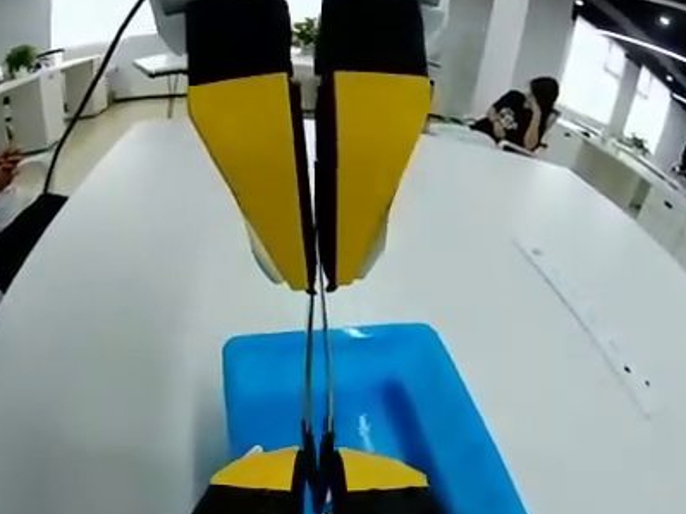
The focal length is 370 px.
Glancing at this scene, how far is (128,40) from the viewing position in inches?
126.83

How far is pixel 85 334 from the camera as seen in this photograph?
215 millimetres

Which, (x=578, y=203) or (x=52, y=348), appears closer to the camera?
(x=52, y=348)

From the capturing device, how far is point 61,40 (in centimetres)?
285.6

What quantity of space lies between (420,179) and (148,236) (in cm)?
40.1

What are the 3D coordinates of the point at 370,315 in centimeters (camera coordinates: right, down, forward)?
(2.2, 4.6, 28.8)

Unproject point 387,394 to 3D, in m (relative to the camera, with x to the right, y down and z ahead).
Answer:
(0.030, 0.089, 0.223)

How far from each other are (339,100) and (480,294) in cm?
30.5

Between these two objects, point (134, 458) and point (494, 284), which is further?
point (494, 284)

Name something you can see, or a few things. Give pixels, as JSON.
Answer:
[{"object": "thin metal tweezers", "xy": [317, 356]}]

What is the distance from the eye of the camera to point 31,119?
2.198 metres

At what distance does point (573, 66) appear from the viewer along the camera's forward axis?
11.781 feet

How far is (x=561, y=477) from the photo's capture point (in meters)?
0.184

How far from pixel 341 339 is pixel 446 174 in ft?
1.587

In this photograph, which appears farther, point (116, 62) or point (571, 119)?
point (571, 119)

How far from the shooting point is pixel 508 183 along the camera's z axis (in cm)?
64.9

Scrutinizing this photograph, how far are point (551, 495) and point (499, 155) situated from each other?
808 mm

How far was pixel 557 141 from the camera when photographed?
2.750 m
